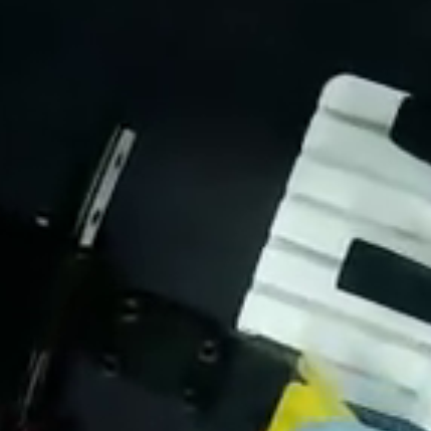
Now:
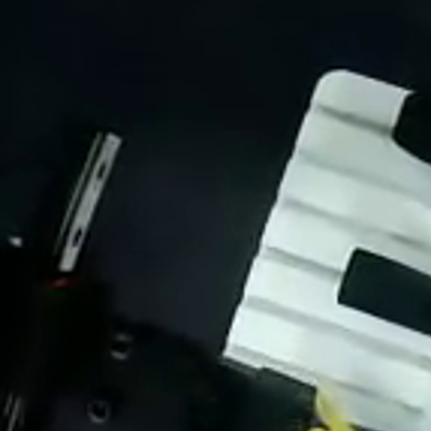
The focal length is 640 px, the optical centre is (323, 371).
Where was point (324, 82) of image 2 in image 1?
[330, 86]
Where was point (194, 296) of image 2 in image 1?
[207, 279]
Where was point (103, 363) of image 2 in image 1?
[115, 325]
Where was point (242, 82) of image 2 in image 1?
[255, 86]
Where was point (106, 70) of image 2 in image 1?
[130, 74]
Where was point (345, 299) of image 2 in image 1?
[343, 285]
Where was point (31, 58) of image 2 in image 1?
[60, 62]
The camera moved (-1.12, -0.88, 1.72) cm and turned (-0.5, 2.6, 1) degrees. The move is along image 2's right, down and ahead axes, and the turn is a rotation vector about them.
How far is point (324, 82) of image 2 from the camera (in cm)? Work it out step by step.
Same point in image 1: (330, 86)
Lens distortion: too large to triangulate
Estimated depth ≈ 23.1 cm
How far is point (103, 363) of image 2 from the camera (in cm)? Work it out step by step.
Same point in image 1: (115, 325)
Lens distortion: too large to triangulate
Estimated depth ≈ 11.9 cm
